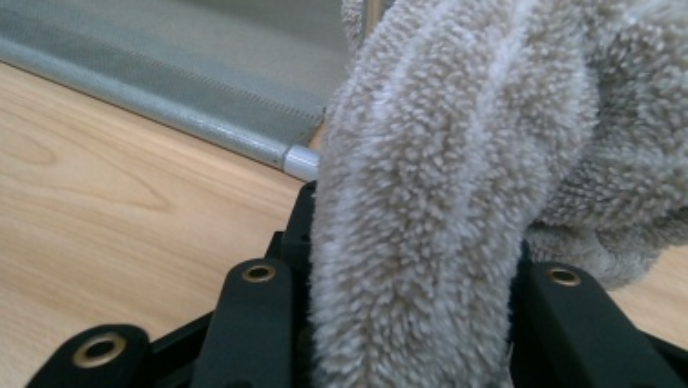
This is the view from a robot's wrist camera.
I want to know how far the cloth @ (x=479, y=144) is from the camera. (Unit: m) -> about 0.065 m
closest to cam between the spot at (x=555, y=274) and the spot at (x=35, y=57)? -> the spot at (x=555, y=274)
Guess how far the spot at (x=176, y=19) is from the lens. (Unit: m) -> about 0.180 m
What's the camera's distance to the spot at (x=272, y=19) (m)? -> about 0.183 m
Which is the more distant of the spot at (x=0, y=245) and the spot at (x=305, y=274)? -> the spot at (x=0, y=245)
